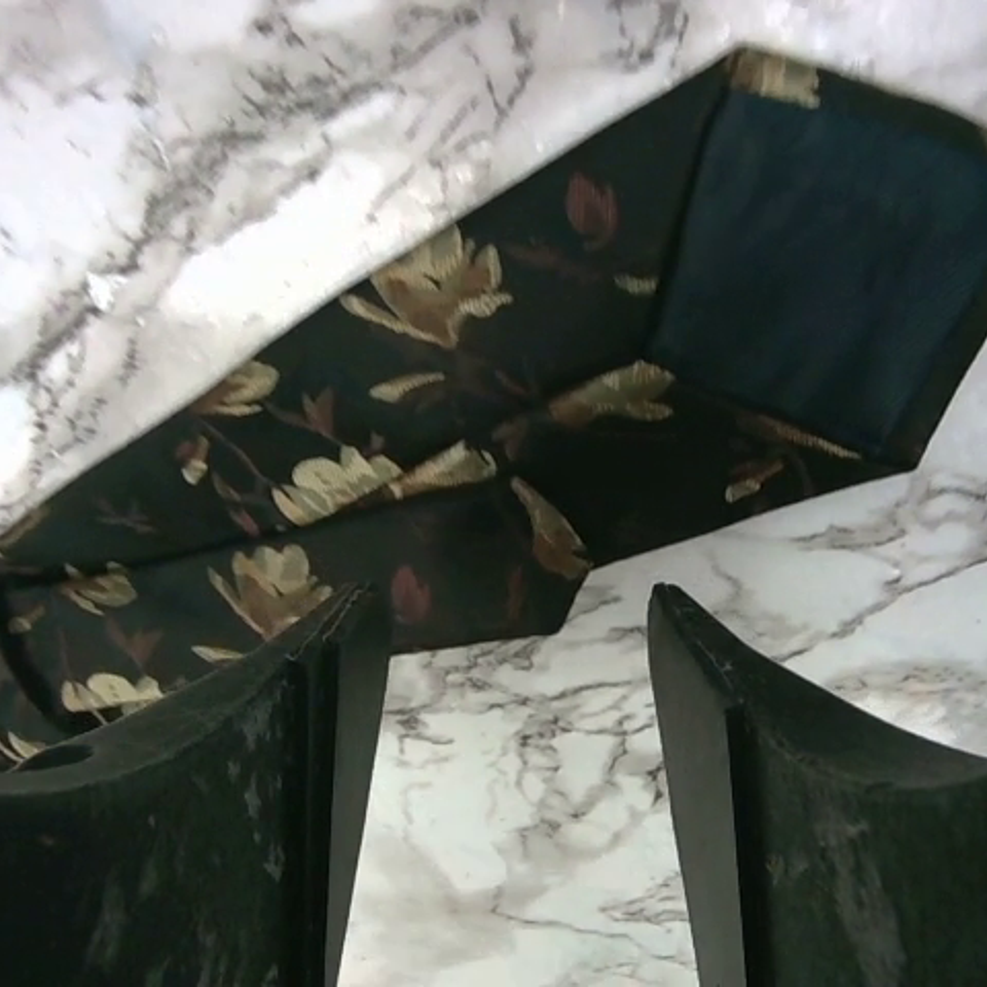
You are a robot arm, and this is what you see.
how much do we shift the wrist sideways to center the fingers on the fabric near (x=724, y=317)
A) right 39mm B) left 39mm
A
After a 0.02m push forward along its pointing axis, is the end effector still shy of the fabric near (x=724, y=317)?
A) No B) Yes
B
